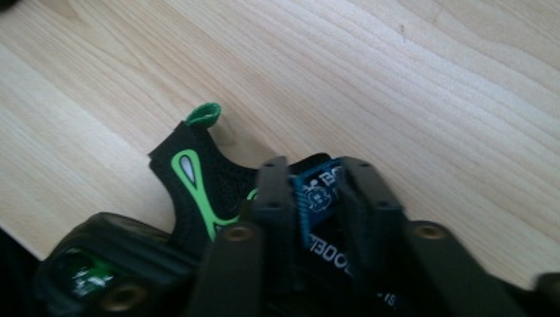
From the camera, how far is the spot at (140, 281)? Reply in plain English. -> The z-distance from the camera to the spot at (140, 281) is 0.06 metres.
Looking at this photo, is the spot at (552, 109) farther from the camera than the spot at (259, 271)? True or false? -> true
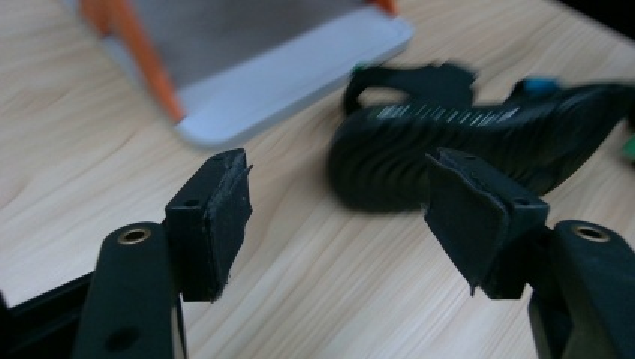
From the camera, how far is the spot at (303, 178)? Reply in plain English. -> The z-distance from the camera to the spot at (303, 178) is 0.22 metres.
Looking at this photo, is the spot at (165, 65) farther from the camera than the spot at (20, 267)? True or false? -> true
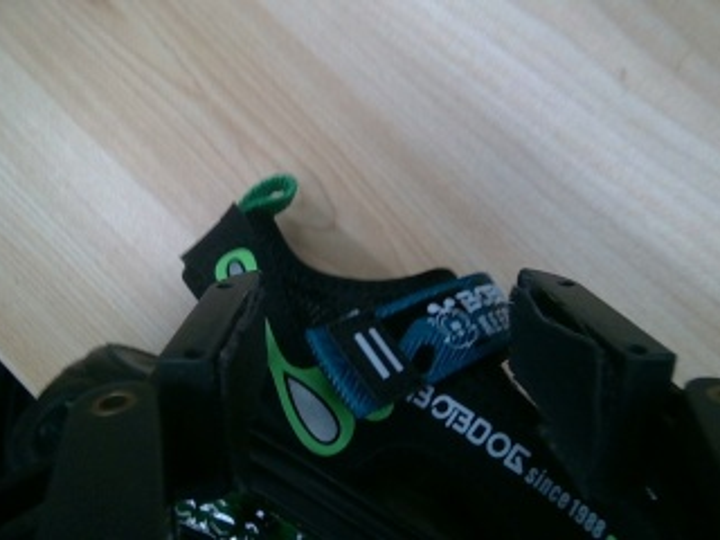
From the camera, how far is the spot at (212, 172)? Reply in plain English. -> The z-distance from the camera to the spot at (212, 172) is 0.17 metres.
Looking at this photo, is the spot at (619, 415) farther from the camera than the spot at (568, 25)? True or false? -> false
